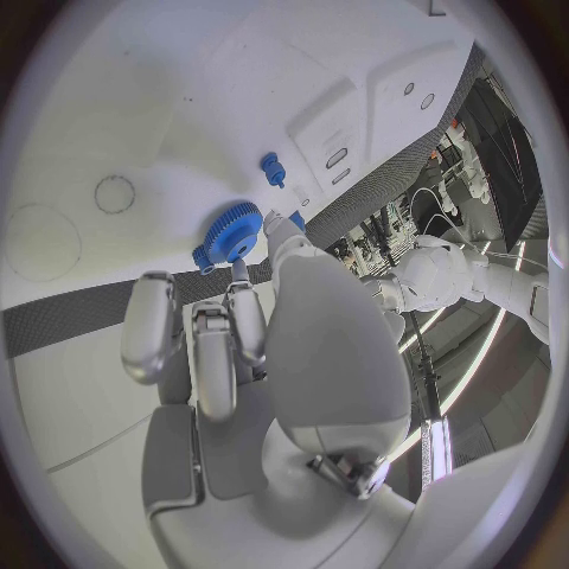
Relative to the small blue peg near x=274, y=170, the gear near x=228, y=232 is further back by 3.3 cm.
Of point x=221, y=174 and point x=196, y=153, the more remote from the camera is point x=221, y=174.
The extra depth of point x=350, y=158 over point x=158, y=179 is 6.8 cm.
Looking through the camera, point x=337, y=161 is about 13.5 cm away.
Looking through the camera, point x=166, y=199 is about 8.5 cm away.
The depth at point x=177, y=210 is 9.8 cm.
The estimated distance from the small blue peg near x=274, y=170 to the gear near x=228, y=232 is 6.1 cm.
